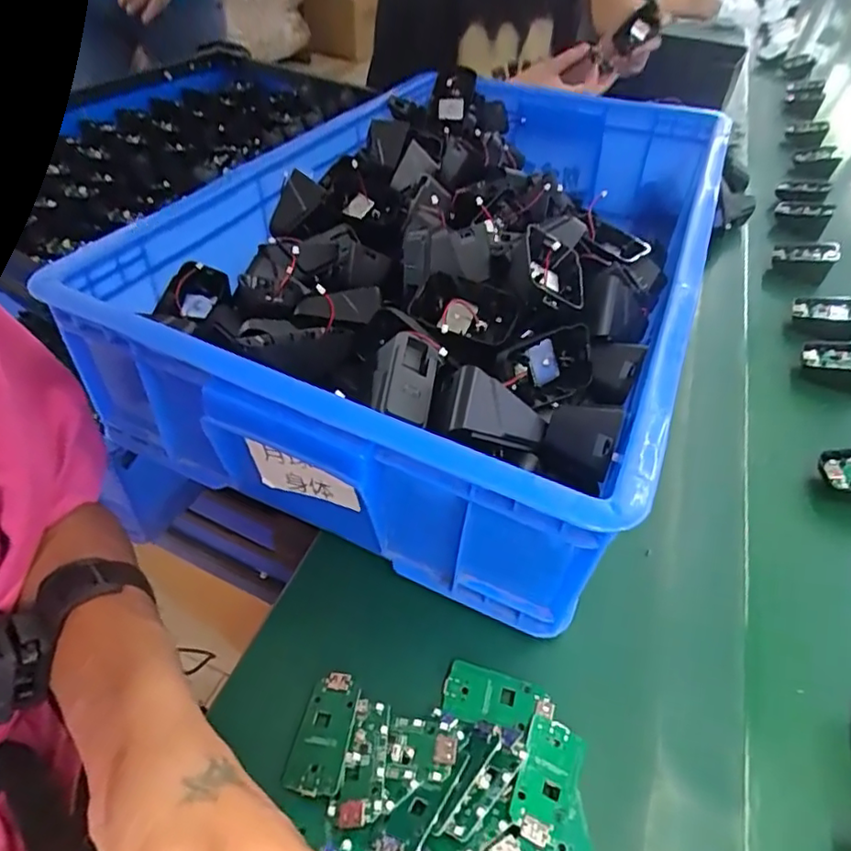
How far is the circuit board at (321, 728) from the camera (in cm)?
33.6
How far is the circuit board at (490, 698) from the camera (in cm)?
35.0
